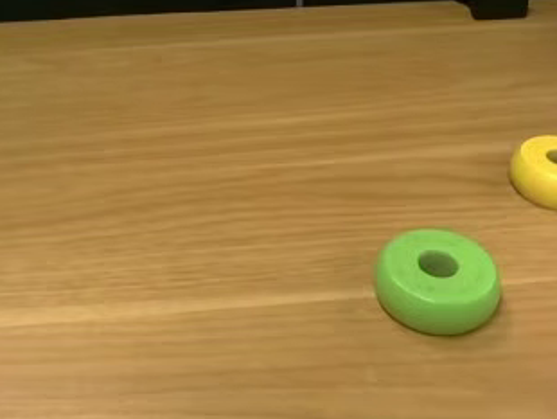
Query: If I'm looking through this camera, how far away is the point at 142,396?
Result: It's 27.5 cm away.
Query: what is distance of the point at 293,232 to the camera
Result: Maybe 35.6 cm.
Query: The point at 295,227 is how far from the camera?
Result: I'd estimate 36.0 cm.
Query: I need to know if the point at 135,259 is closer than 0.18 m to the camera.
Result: nope
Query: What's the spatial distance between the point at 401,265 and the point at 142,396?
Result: About 12.0 cm, straight-line.
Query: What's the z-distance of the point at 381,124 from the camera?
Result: 44.2 cm, roughly.
